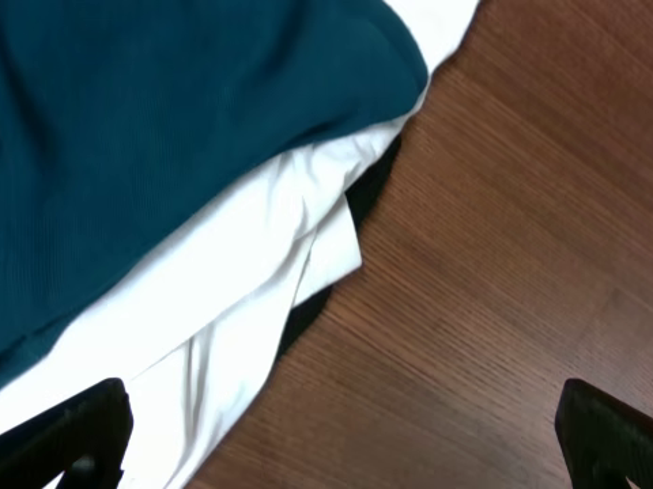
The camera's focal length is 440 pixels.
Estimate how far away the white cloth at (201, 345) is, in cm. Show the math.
Actual size ≈ 7.3 cm
Edge pixels: (136, 268), (249, 402)
Size in pixels = sqrt((249 - 136)^2 + (402 - 268)^2) = 175 px
Depth = focal length * actual size / size in pixels = 440 * 7.3 / 175 = 18.4 cm
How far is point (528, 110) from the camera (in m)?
0.225
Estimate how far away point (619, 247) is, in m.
0.239
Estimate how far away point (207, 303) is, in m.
0.168
